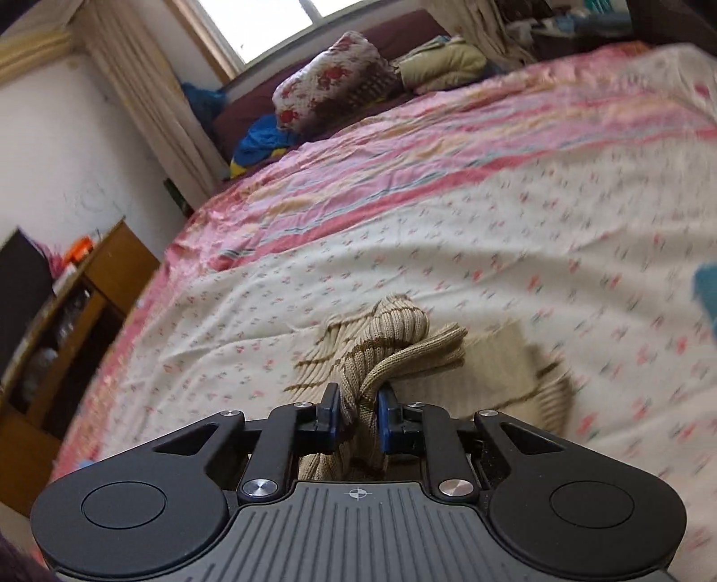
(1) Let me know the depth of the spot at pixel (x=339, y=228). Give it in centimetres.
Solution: About 53.3 centimetres from the camera.
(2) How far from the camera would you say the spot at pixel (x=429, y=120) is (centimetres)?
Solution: About 68.9 centimetres from the camera.
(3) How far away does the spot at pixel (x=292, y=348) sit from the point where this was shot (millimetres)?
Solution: Maybe 397 millimetres.
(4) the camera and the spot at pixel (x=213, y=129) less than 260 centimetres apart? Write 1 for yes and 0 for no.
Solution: 1
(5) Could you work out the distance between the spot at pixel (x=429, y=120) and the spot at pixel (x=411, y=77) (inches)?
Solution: Looks like 29.7 inches.
